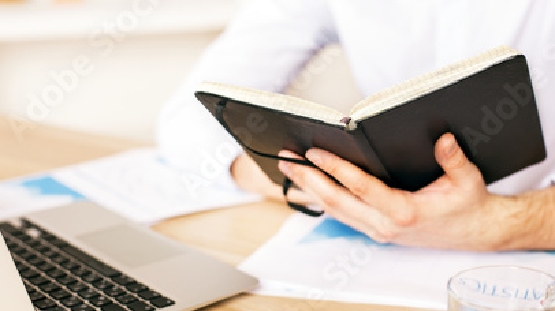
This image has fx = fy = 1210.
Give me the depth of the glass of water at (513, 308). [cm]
~75.4 centimetres
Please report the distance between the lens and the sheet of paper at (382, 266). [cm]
~97.3 centimetres
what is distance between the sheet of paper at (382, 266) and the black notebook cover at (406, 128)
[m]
~0.130 metres
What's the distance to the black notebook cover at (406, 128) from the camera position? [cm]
~90.6 centimetres
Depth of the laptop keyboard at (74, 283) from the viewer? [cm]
~91.9 centimetres
